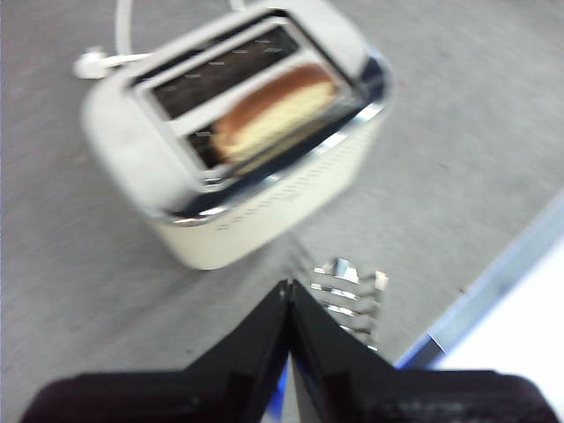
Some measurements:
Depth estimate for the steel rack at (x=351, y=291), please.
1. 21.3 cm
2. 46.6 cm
2.
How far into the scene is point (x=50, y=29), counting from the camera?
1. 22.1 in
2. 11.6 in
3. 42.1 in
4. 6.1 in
1.
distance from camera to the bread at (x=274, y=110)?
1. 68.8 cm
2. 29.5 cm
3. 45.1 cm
2.
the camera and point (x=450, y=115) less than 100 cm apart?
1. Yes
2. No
1.
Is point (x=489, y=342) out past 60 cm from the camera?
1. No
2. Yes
1.
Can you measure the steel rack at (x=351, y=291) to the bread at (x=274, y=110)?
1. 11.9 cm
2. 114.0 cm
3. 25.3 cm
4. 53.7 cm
3.
